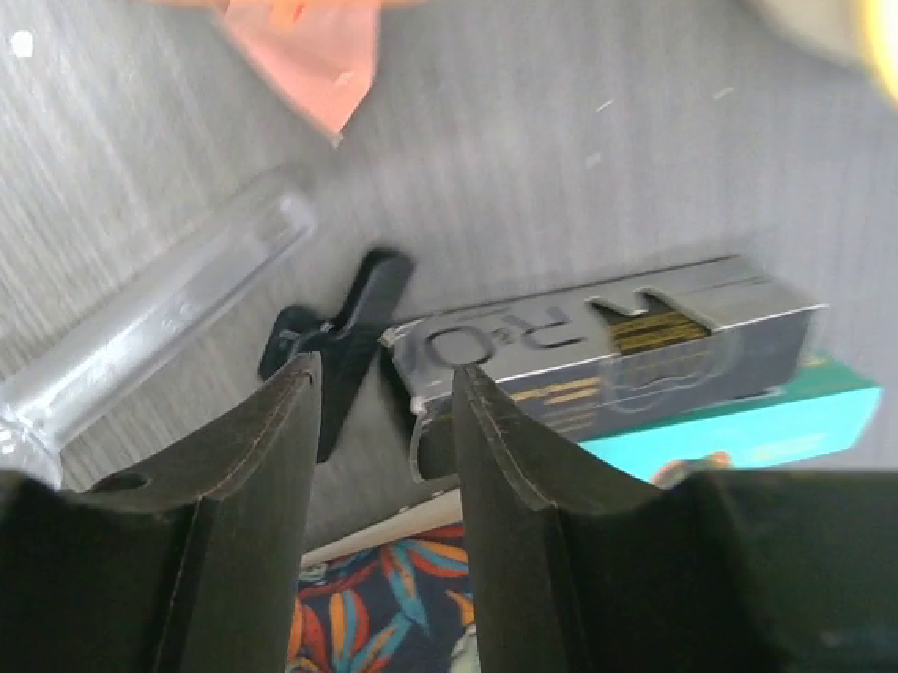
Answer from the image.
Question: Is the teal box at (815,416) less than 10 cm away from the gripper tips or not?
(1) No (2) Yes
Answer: (1) No

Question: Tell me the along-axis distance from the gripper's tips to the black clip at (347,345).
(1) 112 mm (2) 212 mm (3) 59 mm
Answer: (3) 59 mm

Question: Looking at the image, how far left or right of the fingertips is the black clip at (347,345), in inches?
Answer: 0.7 in to the left

